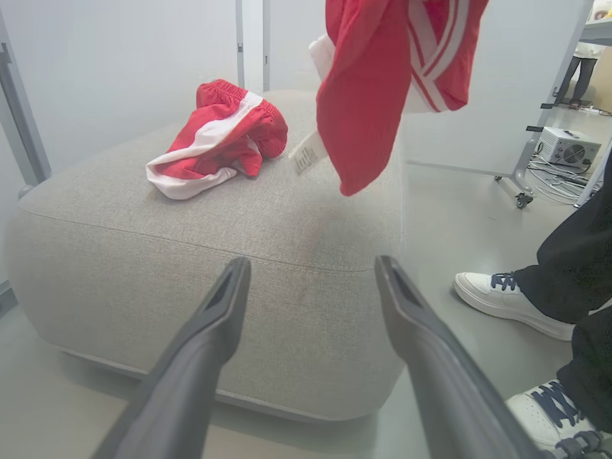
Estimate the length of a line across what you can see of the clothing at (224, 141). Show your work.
Actual size ~ 15.1 cm
Opposite edges: (187, 198), (256, 95)
Size in pixels = sqrt((256 - 187)**2 + (198 - 95)**2) = 124 px
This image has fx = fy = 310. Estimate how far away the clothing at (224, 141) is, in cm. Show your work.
Depth = focal length * actual size / size in pixels = 310 * 15.1 / 124 = 37.8 cm
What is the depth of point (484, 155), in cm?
122.3
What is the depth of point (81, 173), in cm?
41.2
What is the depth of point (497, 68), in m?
1.063
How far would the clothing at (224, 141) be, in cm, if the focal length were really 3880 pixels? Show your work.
Depth = focal length * actual size / size in pixels = 3880 * 15.1 / 124 = 472.5 cm
